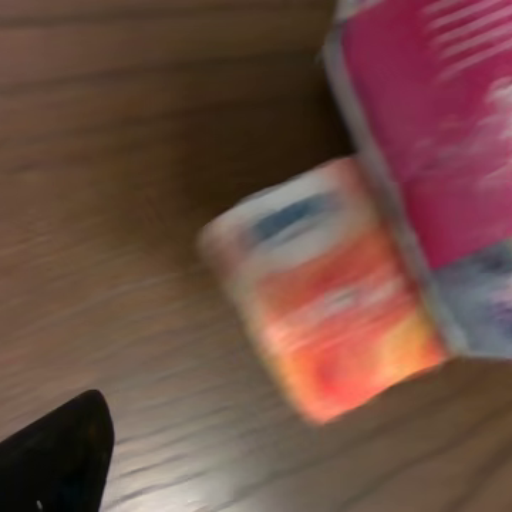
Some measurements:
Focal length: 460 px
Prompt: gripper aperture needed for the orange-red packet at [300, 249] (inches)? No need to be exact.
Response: Around 2 inches, I'd say.

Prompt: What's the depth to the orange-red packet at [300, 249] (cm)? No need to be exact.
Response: I'd estimate 14 centimeters.

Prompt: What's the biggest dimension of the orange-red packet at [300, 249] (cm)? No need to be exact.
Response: Estimated 7 centimeters.

